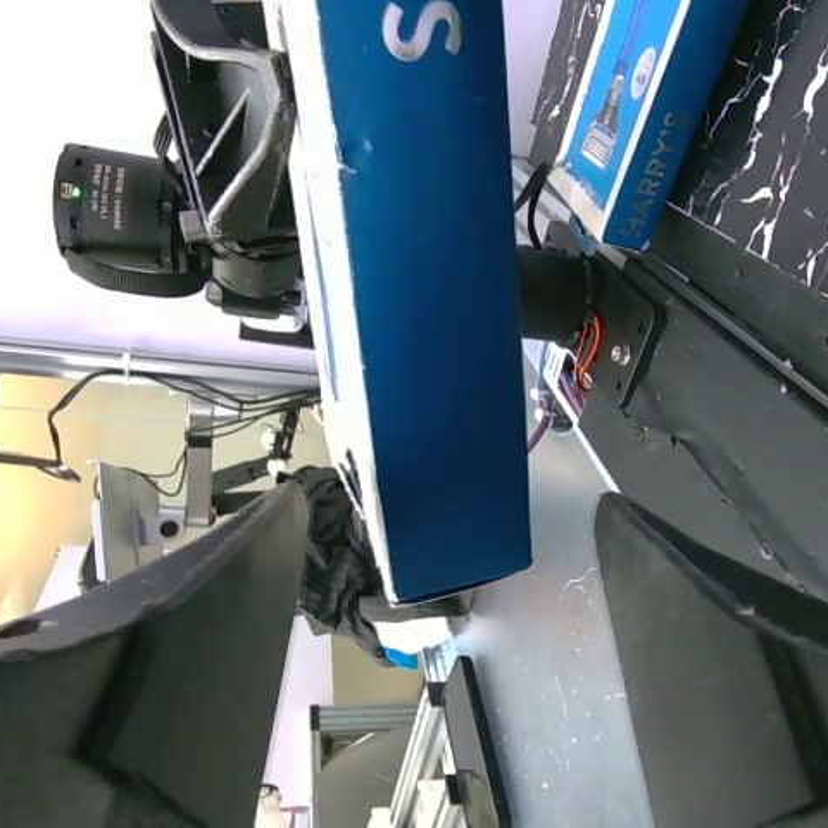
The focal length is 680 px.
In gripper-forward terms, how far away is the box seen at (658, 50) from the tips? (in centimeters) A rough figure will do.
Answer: Something like 31 cm.
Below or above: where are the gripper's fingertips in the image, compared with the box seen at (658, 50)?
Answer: In the image, the gripper's fingertips are below the box seen at (658, 50).
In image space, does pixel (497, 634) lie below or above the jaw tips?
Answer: Pixel (497, 634) appears below the jaw tips in the camera image.
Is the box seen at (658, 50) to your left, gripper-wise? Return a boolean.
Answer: False
